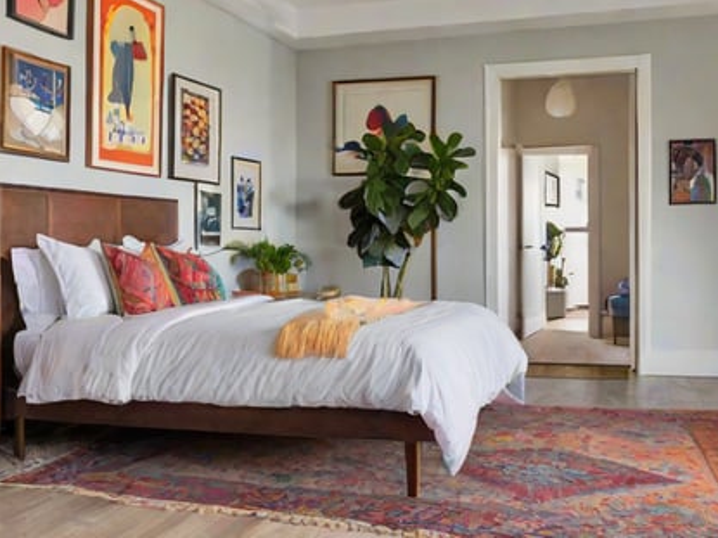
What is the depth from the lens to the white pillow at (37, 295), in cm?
350.8
